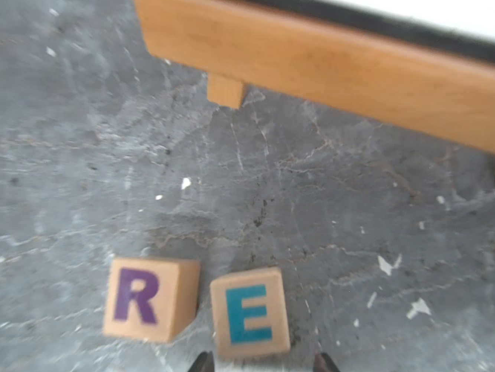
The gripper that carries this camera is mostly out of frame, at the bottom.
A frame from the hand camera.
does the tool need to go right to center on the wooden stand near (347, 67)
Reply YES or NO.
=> YES.
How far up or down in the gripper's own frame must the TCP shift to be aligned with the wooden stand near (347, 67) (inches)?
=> up 3.7
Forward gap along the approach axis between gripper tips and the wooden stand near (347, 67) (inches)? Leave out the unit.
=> 1.0
